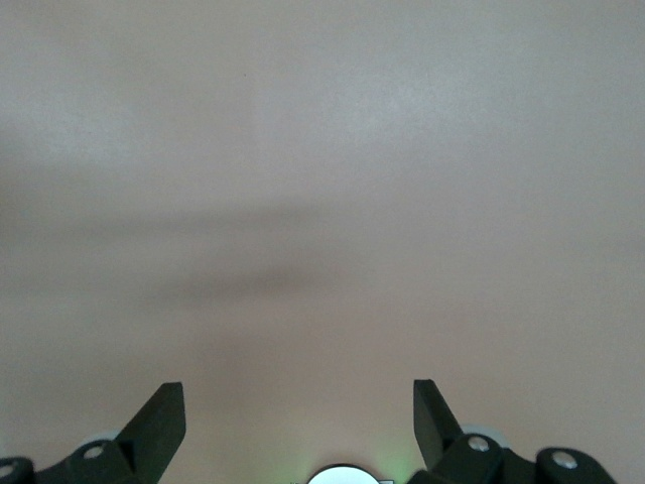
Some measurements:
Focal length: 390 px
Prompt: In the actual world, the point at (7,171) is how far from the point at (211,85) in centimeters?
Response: 34.9 cm

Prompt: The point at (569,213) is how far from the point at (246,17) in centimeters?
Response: 55.1 cm

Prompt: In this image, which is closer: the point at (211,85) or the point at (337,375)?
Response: The point at (211,85)

